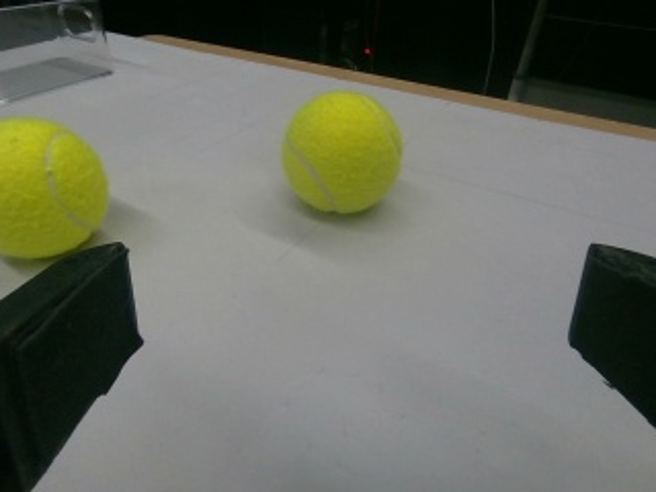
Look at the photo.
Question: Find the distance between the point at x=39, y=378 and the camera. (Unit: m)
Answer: approx. 0.061 meters

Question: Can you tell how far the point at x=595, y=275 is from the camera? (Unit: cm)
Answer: approx. 8.4 centimeters

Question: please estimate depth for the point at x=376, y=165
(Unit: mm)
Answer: approx. 222 millimeters

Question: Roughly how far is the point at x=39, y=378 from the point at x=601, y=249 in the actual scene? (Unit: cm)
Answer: approx. 9.7 centimeters

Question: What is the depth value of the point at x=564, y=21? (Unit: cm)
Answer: approx. 135.3 centimeters

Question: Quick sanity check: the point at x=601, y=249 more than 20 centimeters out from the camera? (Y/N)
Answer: N

